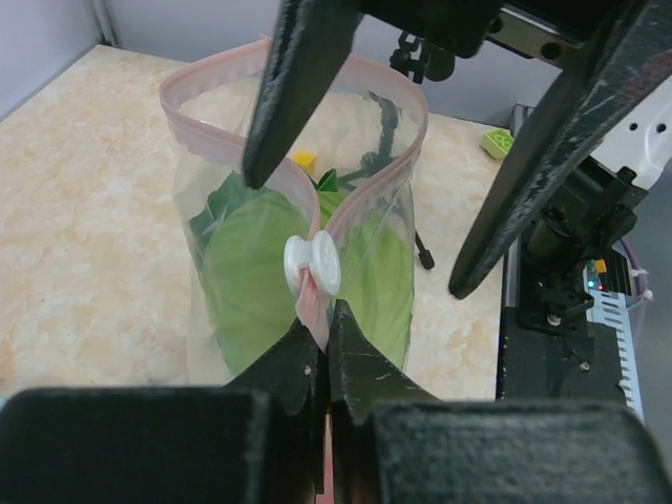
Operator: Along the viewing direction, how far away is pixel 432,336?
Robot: approximately 46 cm
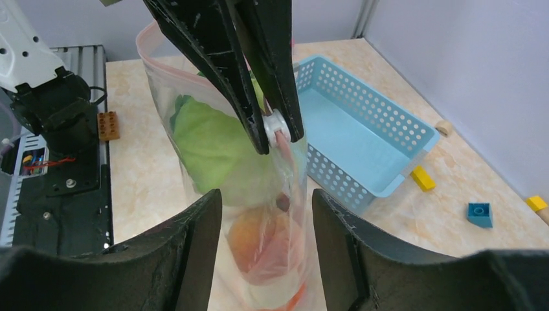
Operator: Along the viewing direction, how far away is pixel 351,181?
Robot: approximately 42 cm
